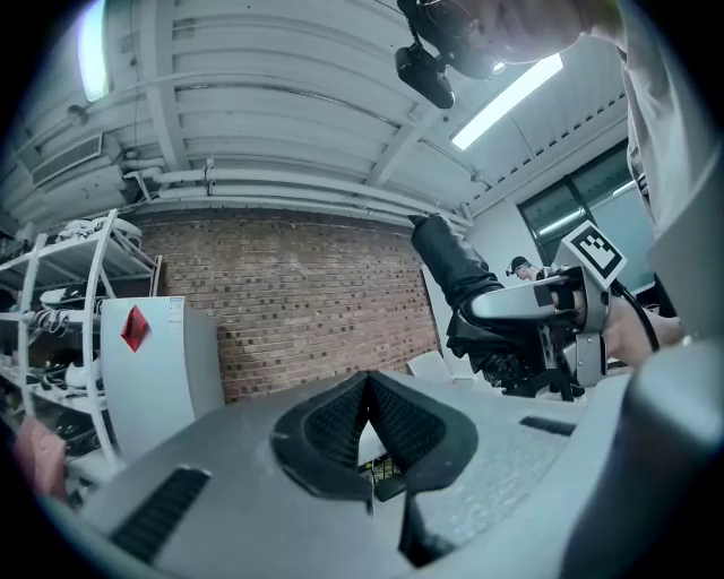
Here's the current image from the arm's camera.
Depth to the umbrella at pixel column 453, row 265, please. That's 0.7 ft.
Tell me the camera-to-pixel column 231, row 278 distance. Looks like 3.7 ft.
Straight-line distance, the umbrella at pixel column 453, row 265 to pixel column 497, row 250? It's about 9.2 ft.
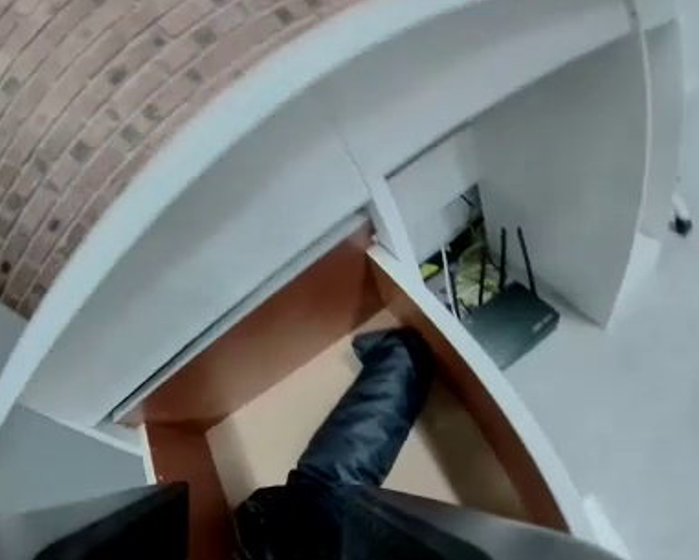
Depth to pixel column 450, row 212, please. That's 3.1 ft.
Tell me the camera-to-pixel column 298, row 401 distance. Looks like 0.9 ft.
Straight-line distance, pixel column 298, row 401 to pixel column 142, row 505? It's about 0.8 ft.
